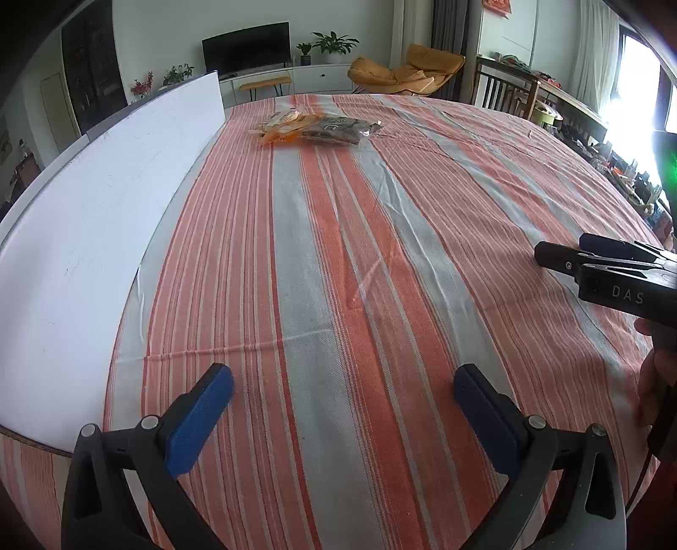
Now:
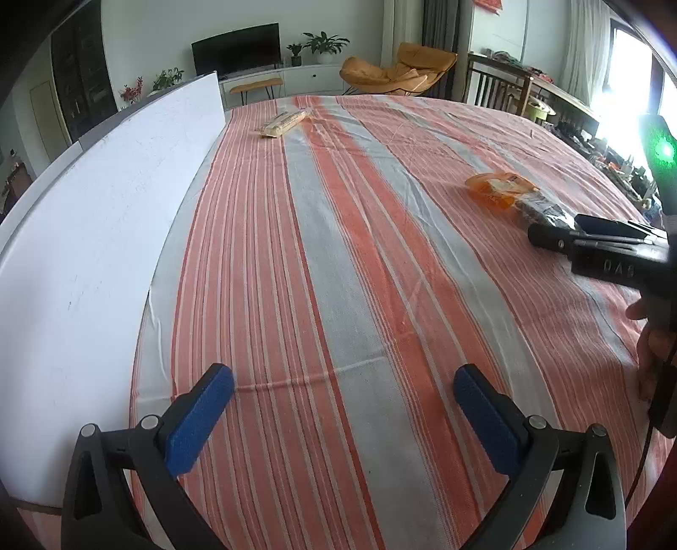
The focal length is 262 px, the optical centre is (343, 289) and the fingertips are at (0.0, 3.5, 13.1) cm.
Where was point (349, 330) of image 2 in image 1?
[300, 304]
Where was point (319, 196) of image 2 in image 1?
[296, 186]
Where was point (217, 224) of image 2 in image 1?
[203, 211]
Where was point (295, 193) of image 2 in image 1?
[275, 184]
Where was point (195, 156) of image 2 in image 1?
[191, 150]
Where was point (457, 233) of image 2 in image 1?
[425, 220]
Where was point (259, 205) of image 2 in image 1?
[241, 194]
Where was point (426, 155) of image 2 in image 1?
[409, 149]
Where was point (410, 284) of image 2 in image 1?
[367, 264]
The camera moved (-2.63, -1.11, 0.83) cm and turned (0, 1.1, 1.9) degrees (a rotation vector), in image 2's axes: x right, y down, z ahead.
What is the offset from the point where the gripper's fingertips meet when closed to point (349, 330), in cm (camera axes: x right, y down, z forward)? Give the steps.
In image 1: (300, 304)
Lens distortion: small
Corrected for the turn = (300, 304) rotated by (0, -1.1, -1.9) degrees = (295, 306)
Disparity in x = 295 − 349 = -54 px
Pixels from centre = 295 − 343 = -48 px
Depth = (focal length × move right − pixels from centre × move ahead) ÷ disparity = (262 × (-2.63) − (-48) × 0.83) ÷ (-54) = (-689.06 − (-39.84)) ÷ (-54) = -649.22 ÷ (-54) = 12.0 cm
Right of the camera = (x − centre x) × depth ÷ focal length = (349 − 343) × 12.0 ÷ 262 = 0.3 cm
Down from the camera = (y − centre y) × depth ÷ focal length = (330 − 289) × 12.0 ÷ 262 = 1.9 cm
From the fingertips = (right, down, depth) − fingertips = (0.3, 1.9, 12.0) − (0.0, 3.5, 13.1) = (0.3, -1.6, -1.1) cm
Would the fingertips close on that exact spot? maybe
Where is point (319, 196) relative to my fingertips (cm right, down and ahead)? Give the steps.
In image 1: (296, 186)
Lens distortion: too large to triangulate
Estimated depth ≈ 18.6 cm
Right of the camera ≈ -1.7 cm
Down from the camera ≈ -6.9 cm
From the fingertips = (right, down, depth) − fingertips = (-1.7, -6.9, 18.6) − (0.0, 3.5, 13.1) = (-1.7, -10.4, 5.5) cm
Would the fingertips close on that exact spot? no
